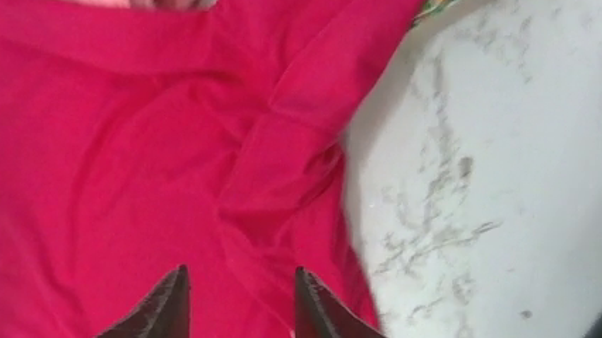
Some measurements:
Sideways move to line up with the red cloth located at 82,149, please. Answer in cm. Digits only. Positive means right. -13.8
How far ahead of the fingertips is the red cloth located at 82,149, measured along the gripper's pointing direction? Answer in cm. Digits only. 26.6
